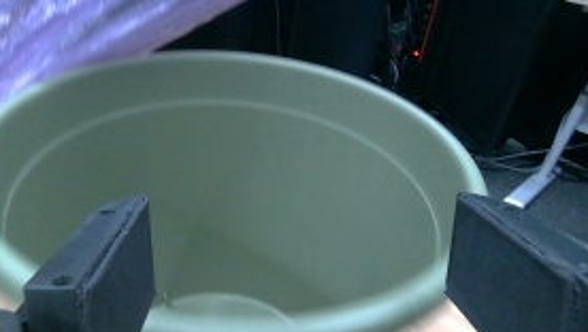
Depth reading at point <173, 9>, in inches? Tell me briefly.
10in.
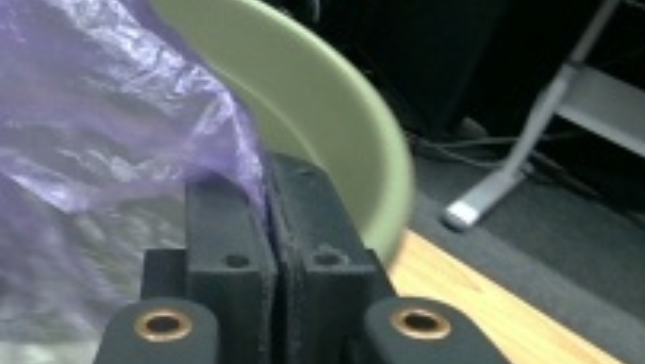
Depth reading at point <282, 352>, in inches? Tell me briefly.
3in.
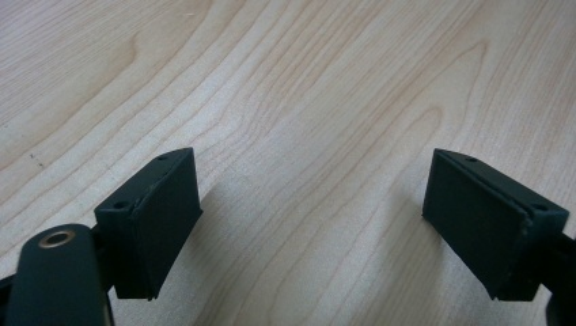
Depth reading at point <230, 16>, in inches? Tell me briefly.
6in.
